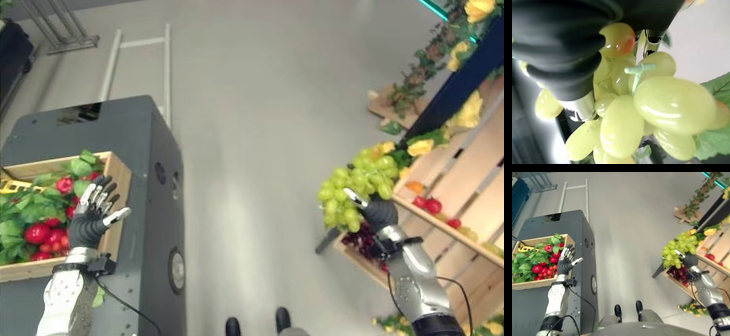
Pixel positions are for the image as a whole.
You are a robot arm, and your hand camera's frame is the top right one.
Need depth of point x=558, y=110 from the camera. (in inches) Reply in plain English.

Relative to the camera, point x=558, y=110 sits at a depth of 4.1 inches.

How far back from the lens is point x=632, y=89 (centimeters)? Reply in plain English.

Point x=632, y=89 is at a depth of 8.3 centimeters.

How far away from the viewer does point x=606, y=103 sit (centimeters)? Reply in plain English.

The range from the camera to point x=606, y=103 is 9.0 centimeters.

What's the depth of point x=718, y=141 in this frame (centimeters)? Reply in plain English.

From the lens, point x=718, y=141 is about 7.0 centimeters away.

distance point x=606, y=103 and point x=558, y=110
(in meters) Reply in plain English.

Measured point to point, point x=606, y=103 and point x=558, y=110 are 0.050 meters apart.

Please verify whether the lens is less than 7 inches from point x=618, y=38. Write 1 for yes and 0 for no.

1

